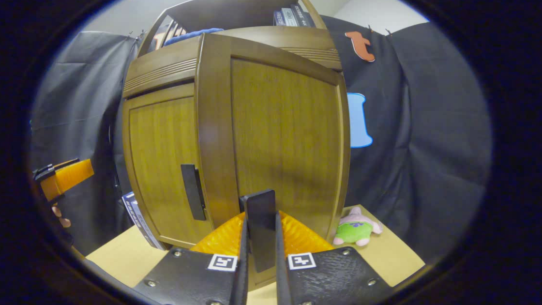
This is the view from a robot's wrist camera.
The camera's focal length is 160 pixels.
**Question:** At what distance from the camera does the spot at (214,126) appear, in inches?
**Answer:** Depth: 5.0 inches.

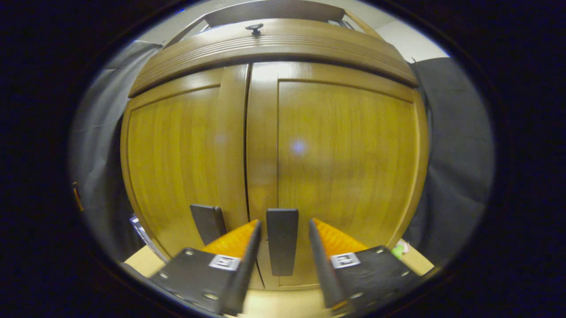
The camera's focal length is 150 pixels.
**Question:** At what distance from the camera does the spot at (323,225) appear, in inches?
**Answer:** Depth: 5.0 inches.

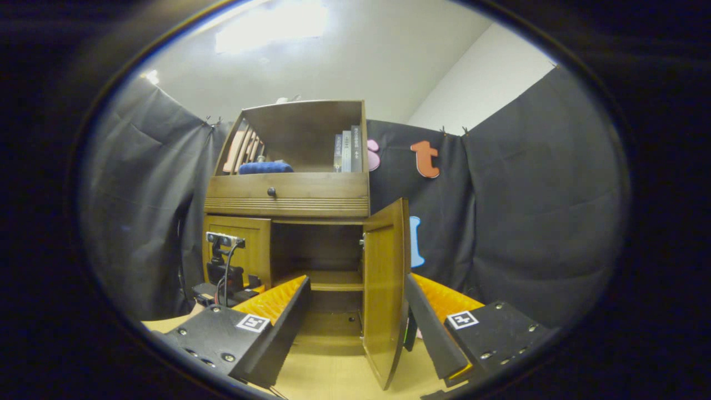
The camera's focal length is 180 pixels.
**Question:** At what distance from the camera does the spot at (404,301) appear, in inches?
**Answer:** Depth: 7.2 inches.

